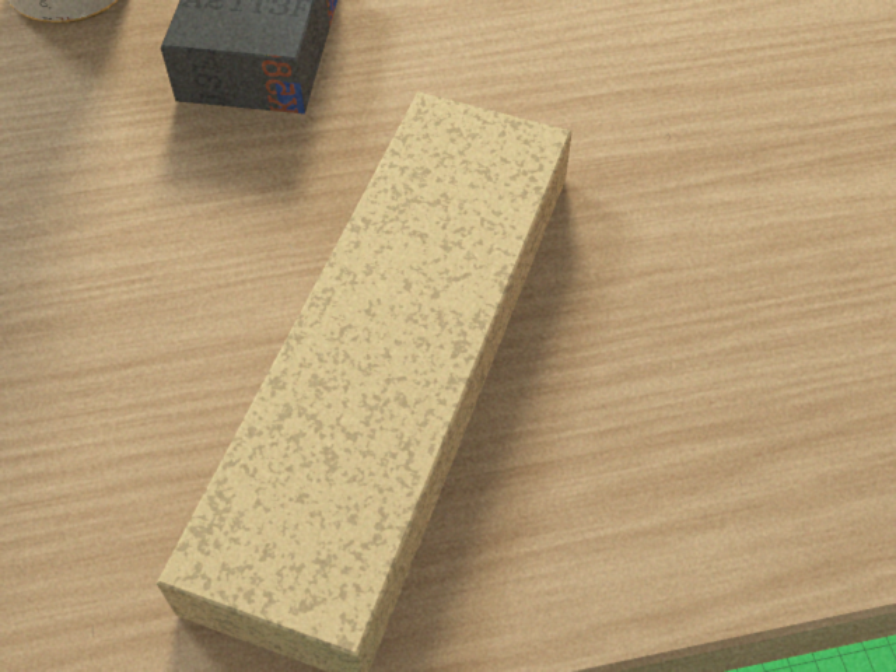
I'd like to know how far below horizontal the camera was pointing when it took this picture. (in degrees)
56 deg
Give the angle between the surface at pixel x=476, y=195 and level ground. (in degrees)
0 deg
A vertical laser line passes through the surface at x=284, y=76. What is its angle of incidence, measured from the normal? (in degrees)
90 deg
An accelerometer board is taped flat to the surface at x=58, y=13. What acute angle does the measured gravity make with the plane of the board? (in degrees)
0 deg
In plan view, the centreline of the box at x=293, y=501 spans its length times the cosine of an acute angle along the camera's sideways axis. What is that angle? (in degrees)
70 deg
